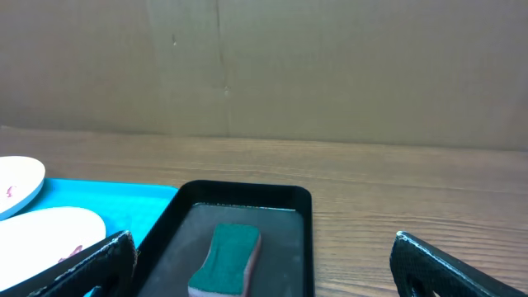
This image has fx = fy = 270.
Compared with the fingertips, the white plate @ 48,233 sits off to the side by 11 inches left.
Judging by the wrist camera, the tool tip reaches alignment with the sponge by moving down.
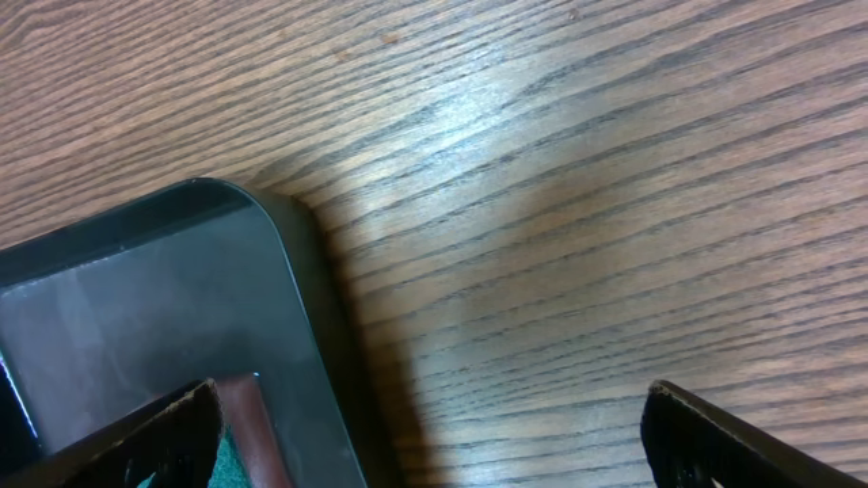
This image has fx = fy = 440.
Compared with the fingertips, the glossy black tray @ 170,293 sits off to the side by 4 inches left.
